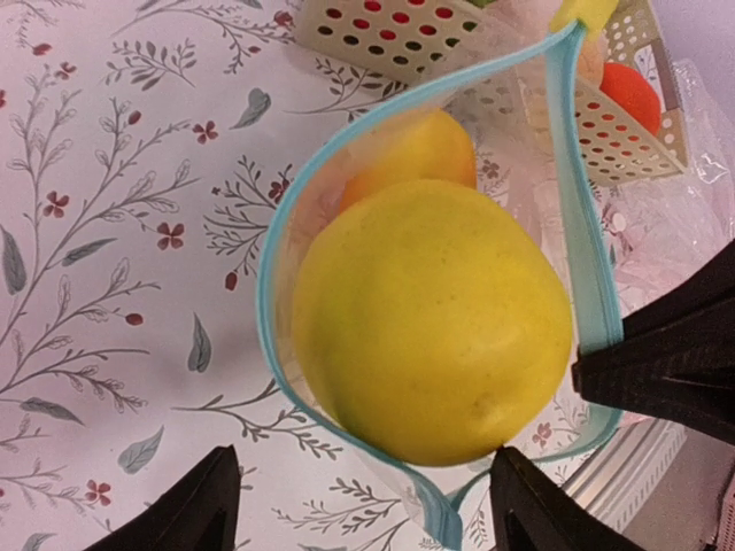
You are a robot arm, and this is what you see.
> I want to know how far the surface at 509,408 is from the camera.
It's roughly 8.6 cm from the lens.
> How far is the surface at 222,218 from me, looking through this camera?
Depth: 17.6 cm.
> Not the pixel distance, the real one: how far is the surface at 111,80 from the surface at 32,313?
roughly 12.3 cm
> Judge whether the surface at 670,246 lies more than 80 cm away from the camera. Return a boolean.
False
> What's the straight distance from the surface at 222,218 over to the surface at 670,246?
Estimated: 41.6 cm.
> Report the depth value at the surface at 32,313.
Estimated at 13.7 cm.
